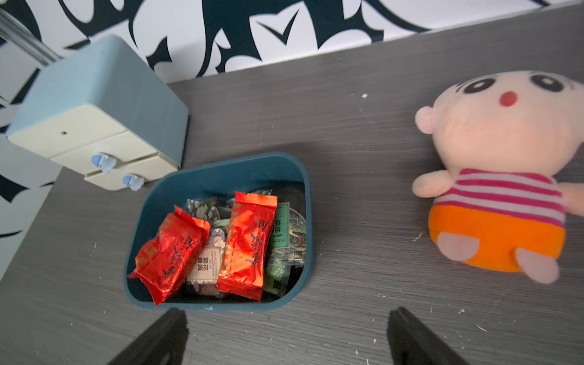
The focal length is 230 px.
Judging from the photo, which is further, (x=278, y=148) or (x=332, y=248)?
(x=278, y=148)

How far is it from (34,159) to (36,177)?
0.041 metres

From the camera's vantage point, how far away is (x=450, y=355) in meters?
0.068

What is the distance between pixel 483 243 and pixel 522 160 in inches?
2.81

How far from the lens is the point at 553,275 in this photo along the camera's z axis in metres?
0.165

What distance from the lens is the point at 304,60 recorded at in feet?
1.461

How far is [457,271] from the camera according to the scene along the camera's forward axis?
0.228 metres

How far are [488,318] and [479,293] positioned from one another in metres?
0.020

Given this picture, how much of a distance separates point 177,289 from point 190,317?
5.3 cm

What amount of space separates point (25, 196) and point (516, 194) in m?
0.887

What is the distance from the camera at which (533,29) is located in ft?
1.046

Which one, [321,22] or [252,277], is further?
[321,22]

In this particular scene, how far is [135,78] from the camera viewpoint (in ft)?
1.165

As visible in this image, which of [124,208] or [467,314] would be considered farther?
[124,208]

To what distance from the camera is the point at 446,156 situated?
8.89 inches

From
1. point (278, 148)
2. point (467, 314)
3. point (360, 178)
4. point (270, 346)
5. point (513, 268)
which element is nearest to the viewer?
point (513, 268)

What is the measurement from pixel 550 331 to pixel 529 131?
16.0 centimetres

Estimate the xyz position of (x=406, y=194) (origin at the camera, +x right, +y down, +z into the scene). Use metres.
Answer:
(0.139, 0.014, 0.274)

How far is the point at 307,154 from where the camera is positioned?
1.136ft

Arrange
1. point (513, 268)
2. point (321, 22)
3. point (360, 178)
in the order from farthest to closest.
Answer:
point (321, 22)
point (360, 178)
point (513, 268)

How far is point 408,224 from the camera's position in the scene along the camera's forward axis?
25.9 centimetres

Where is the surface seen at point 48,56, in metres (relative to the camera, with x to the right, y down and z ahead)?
(-0.616, -0.298, 0.581)

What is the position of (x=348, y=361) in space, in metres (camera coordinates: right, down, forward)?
(0.057, 0.169, 0.223)
